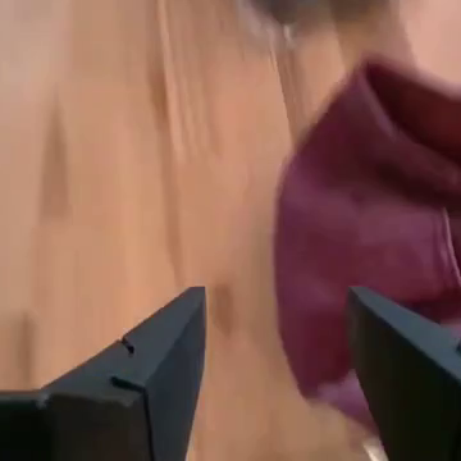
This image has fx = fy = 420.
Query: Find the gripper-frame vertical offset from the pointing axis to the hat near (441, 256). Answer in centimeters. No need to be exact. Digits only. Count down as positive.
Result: 4
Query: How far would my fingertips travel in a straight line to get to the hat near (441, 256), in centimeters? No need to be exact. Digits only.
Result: 15
